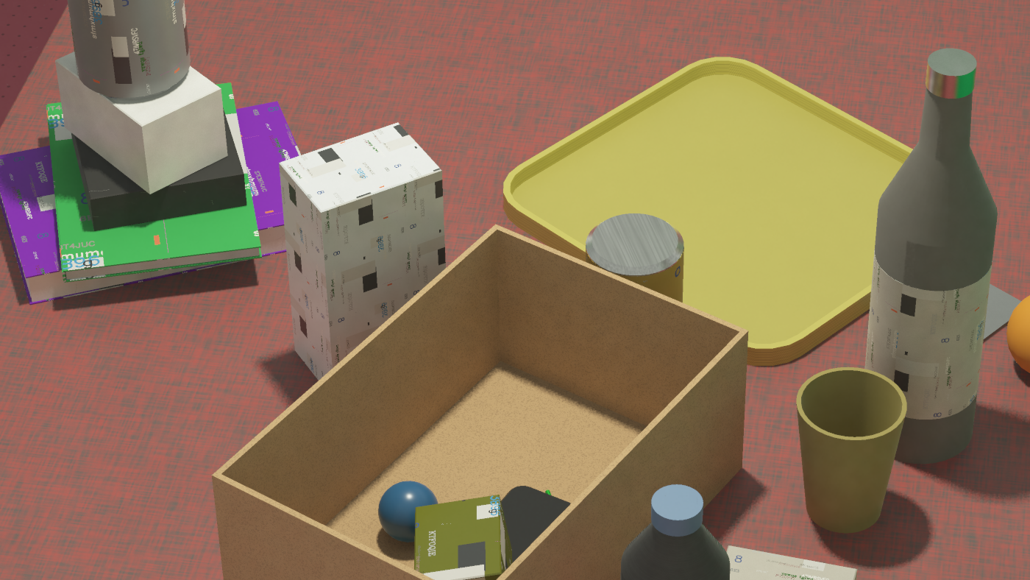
(1) Does the cup at (x=848, y=444) measure less than 0.03 m from side to side?
Solution: No.
(2) What does the cup at (x=848, y=444) measure lengthwise? Answer in metres.
Solution: About 0.11 m.
(3) Work out how far the box at (x=358, y=238) is from the camera's viewpoint. Answer in metres.
Solution: About 1.91 m.
